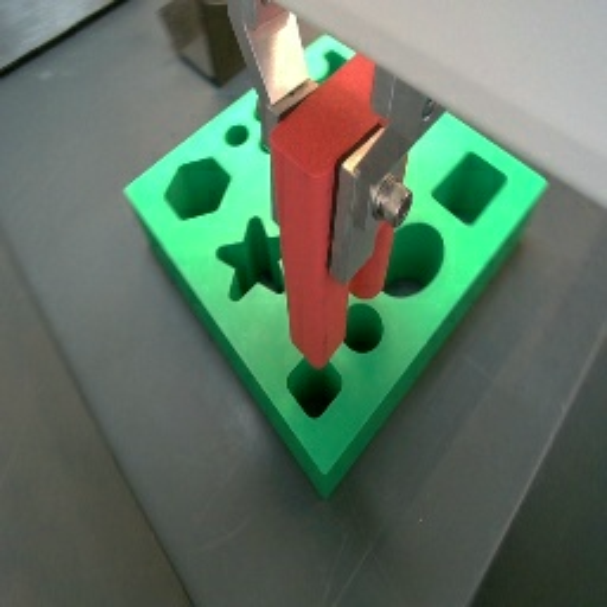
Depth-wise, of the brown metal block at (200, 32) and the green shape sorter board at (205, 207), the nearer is the green shape sorter board.
